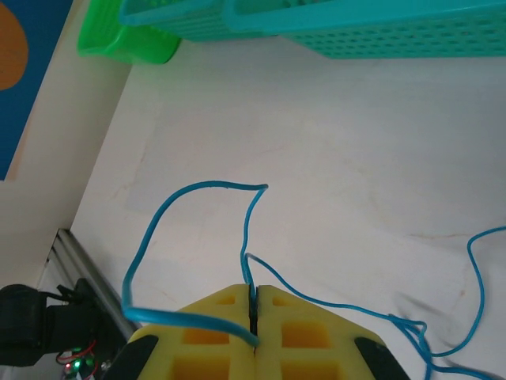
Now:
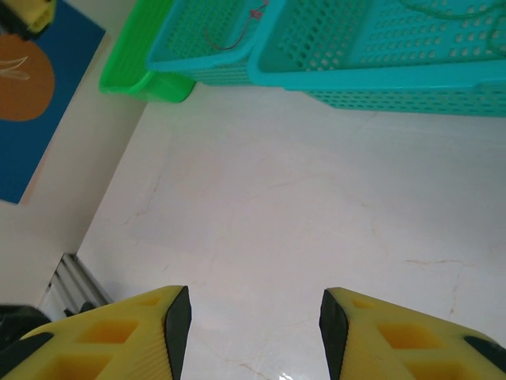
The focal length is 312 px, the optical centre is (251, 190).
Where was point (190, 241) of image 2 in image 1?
[178, 215]
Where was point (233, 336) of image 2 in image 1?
hidden
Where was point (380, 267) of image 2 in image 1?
[380, 241]
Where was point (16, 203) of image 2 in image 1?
[3, 179]
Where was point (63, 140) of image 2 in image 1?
[45, 110]
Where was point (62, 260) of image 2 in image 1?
[57, 236]
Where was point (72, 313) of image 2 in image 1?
[68, 288]
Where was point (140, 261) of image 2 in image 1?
[130, 236]
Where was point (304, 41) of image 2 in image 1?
out of view
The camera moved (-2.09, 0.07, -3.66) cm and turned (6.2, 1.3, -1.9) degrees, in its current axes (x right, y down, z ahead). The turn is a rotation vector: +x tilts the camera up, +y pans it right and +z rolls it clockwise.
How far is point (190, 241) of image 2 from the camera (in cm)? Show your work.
Match in image 1: (178, 215)
Lens distortion: small
Corrected for the turn = (178, 215) rotated by (-6.2, -1.3, 1.9) degrees = (168, 247)
Shift in x = 168 - 190 = -22 px
Pixels from centre = 168 - 251 = -83 px
Depth = (focal length × move right - pixels from centre × move ahead) / shift = (312 × (-2.09) - (-83) × (-3.66)) / (-22) = (-652.08 - 303.78) / (-22) = -955.86 / (-22) = 43.4 cm
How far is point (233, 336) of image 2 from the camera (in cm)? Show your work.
Match in image 1: hidden, so can't triangulate
Depth ≈ 32.8 cm
